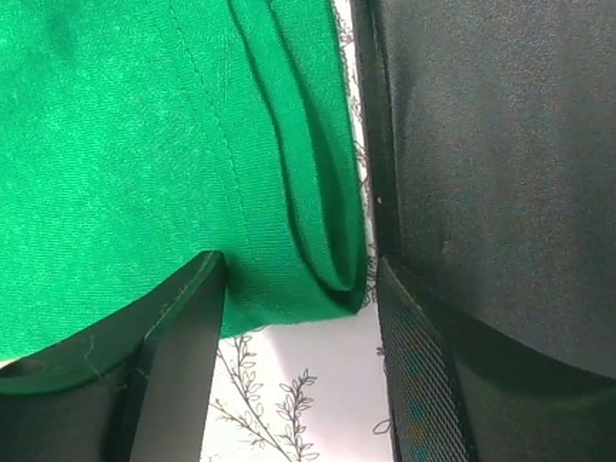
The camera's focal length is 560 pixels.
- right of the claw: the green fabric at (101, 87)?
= No
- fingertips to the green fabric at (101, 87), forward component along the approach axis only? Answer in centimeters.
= 3.4
